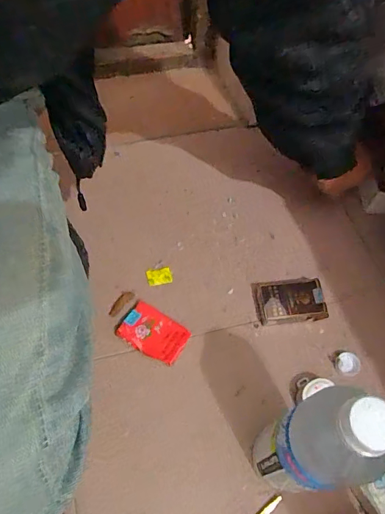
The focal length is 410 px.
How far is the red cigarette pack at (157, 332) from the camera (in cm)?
55.9
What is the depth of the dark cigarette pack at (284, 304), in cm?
60.0
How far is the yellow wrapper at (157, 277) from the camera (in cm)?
61.5
